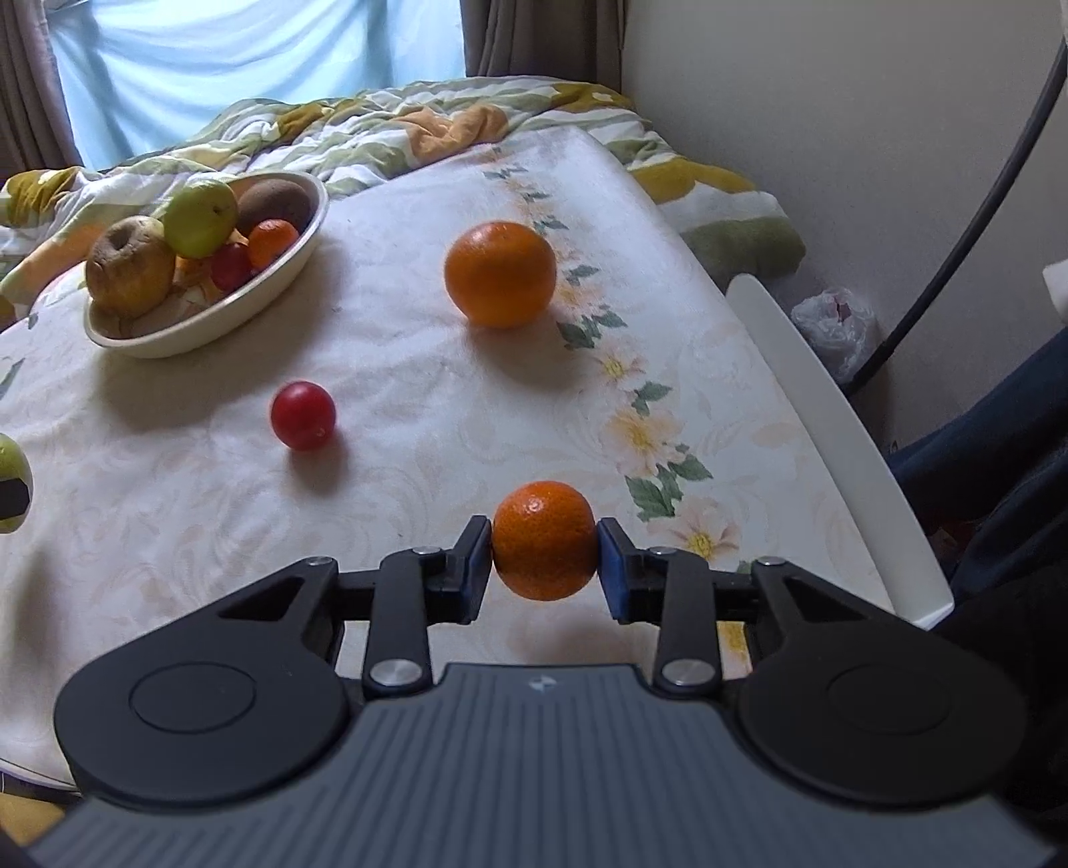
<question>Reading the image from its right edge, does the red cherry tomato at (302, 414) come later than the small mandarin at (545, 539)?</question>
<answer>yes</answer>
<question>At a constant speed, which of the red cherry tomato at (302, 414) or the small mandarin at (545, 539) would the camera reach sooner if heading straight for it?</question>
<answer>the small mandarin</answer>
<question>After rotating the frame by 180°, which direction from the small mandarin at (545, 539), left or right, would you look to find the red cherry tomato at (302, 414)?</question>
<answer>right</answer>
